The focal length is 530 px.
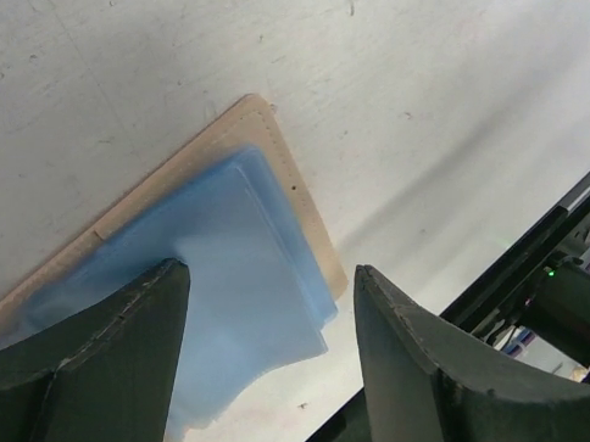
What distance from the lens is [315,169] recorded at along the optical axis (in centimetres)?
18.2

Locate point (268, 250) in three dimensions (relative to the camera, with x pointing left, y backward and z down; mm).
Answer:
(8, -169, 9)

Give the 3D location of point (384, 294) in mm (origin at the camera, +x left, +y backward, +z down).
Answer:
(-20, -116, 16)

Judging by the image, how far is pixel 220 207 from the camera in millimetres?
150

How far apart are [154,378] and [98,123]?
2.35 inches

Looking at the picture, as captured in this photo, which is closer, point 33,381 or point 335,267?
point 33,381

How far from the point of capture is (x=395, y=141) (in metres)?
0.206

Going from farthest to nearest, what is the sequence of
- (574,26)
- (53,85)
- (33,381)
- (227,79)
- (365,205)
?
(574,26), (365,205), (227,79), (53,85), (33,381)

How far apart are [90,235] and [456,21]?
0.483 ft

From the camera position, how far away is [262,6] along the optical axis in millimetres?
135

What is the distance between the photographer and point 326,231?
20.3 centimetres

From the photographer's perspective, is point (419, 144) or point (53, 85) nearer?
point (53, 85)

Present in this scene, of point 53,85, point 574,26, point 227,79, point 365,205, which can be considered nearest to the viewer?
point 53,85

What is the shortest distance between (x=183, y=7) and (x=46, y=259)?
0.232 feet

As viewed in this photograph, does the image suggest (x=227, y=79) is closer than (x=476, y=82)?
Yes

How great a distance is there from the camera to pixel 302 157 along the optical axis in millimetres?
175

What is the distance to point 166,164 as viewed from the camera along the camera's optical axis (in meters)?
0.141

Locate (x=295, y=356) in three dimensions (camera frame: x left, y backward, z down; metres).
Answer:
(0.000, -0.209, 0.053)

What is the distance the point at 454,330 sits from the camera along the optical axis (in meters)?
0.094

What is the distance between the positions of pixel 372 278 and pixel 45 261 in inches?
3.22

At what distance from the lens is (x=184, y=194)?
14.4cm

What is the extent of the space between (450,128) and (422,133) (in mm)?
20

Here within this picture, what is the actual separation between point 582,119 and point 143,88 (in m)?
0.292
